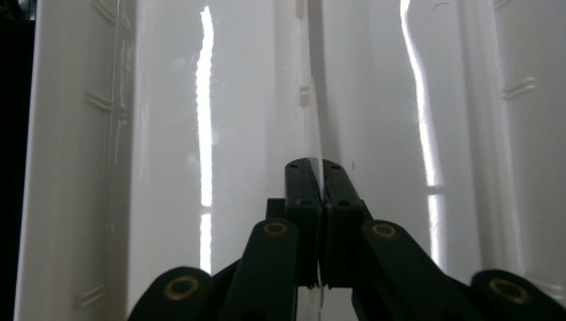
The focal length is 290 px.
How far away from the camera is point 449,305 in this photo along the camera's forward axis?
0.050 metres

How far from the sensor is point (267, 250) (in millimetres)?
65

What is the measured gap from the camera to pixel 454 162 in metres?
0.194

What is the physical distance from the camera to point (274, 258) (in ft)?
0.204

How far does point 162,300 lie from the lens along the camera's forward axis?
0.053 m

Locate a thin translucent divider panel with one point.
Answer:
(310, 113)
